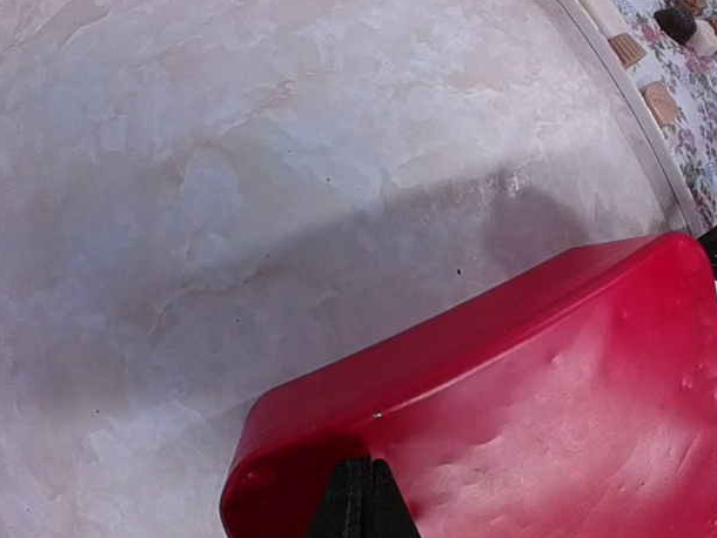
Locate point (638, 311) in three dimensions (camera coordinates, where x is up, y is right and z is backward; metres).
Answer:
(-0.013, 0.088, -0.109)

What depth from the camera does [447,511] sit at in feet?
0.323

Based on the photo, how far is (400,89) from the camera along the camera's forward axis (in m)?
0.168

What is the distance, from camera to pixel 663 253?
11.2 cm

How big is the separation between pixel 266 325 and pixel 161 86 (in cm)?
11.1

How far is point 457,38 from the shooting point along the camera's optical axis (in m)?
0.175

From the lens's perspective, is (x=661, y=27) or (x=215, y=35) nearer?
(x=215, y=35)

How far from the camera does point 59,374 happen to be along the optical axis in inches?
5.43

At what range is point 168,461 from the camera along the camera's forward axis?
0.144m

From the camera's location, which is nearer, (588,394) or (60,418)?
(588,394)

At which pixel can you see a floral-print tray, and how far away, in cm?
(697, 146), 19.7 cm

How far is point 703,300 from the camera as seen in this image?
0.115 meters

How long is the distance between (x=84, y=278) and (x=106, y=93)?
8.1cm

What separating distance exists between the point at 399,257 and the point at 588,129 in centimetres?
12.5

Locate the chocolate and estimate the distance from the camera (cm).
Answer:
(659, 102), 18.3 cm

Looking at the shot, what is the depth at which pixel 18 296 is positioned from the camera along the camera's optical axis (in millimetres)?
136

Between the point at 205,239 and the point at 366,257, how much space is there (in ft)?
0.206

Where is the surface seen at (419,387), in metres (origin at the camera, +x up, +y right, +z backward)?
(-0.028, 0.015, -0.097)

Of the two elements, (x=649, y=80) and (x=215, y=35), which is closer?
(x=215, y=35)
